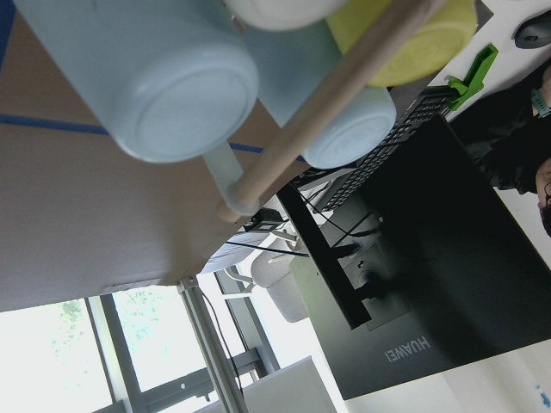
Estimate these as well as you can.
Need the camera-distance difference: point (x=337, y=263) minus the cup located at (x=164, y=77).
1) 27 cm 2) 55 cm 3) 110 cm 4) 14 cm
2
Of point (x=97, y=126) and point (x=123, y=242), is the latter farther from the camera?
1) No 2) Yes
2
How far away does point (x=417, y=332) sit from the point where this was shot?
1) 62 cm 2) 32 cm
1
